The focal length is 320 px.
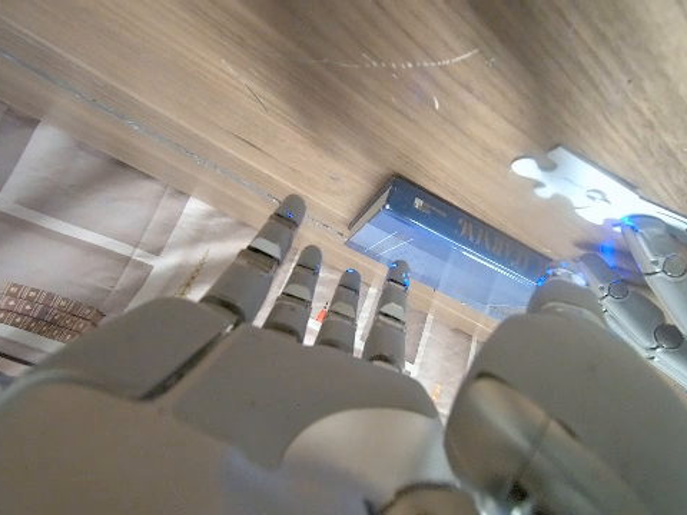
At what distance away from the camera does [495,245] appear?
219mm

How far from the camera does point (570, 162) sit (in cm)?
13.4

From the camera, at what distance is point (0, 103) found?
54.4 centimetres

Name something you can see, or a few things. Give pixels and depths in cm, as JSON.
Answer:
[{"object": "notebook", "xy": [463, 239], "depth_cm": 21.6}]

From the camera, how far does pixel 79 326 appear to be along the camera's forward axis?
0.549 metres

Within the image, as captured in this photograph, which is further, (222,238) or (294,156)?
(222,238)

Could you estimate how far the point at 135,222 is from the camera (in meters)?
0.588

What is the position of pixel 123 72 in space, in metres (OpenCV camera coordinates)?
(-0.159, -0.125, 0.257)

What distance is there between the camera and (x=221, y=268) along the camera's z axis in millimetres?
620

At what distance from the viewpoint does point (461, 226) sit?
0.710 ft

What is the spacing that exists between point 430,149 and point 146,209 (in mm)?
570

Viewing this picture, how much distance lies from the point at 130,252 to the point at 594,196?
0.649 meters

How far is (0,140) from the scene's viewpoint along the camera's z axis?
0.544 metres

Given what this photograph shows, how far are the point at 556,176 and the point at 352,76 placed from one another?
107 millimetres

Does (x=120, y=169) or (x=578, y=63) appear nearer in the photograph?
(x=578, y=63)

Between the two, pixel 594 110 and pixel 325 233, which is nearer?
pixel 594 110

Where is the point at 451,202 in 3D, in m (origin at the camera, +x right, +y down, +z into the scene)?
(0.075, -0.035, 0.215)

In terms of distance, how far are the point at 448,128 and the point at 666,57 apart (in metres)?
0.079
